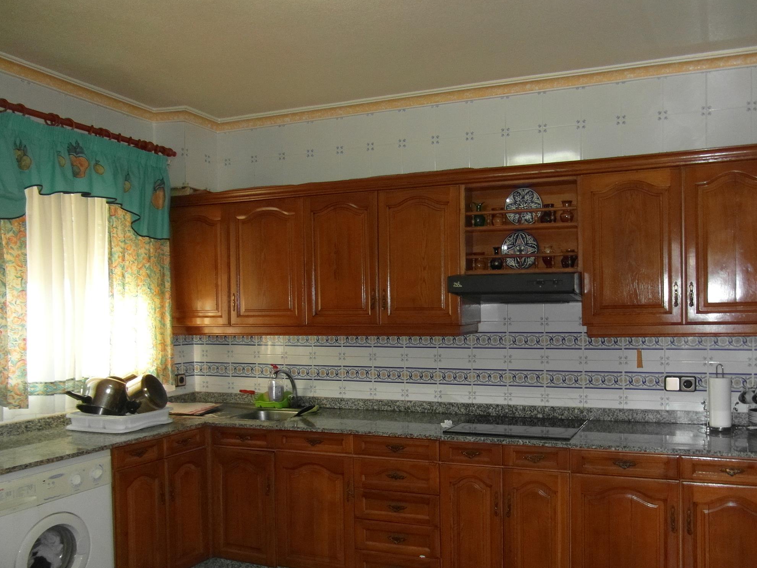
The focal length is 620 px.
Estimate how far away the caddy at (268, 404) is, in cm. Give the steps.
Endpoints: (253, 401), (292, 399)
Real size ≈ 23.5 cm
Apparent size = √((292 - 253)² + (401 - 399)²) = 39 px
Distance = focal length · real size / apparent size = 620 · 23.5 / 39 = 373.6 cm
